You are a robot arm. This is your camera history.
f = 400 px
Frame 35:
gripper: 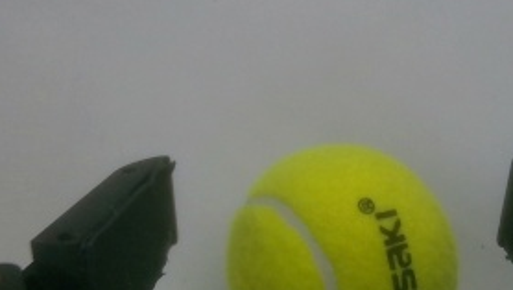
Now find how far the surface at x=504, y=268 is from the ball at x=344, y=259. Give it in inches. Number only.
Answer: 3.8
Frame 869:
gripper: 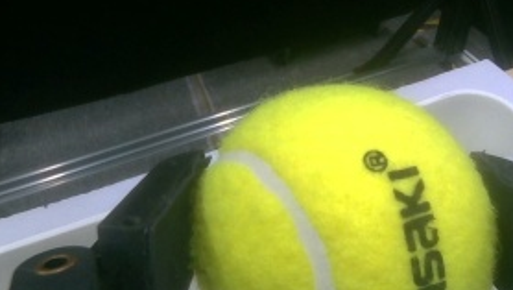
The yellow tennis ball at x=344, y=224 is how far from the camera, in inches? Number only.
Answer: 2.6
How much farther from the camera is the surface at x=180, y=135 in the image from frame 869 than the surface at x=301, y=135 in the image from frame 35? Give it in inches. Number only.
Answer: 41.7
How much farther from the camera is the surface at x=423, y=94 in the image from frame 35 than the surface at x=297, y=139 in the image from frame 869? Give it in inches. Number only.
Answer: 5.2
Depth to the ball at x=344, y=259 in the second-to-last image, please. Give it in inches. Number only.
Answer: 3.6
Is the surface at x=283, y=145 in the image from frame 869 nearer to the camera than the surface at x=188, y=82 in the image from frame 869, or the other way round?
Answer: surface at x=283, y=145 in the image from frame 869
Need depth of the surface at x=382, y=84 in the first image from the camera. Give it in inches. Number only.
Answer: 8.3
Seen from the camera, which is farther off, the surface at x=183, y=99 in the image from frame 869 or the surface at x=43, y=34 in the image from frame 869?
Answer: surface at x=183, y=99 in the image from frame 869
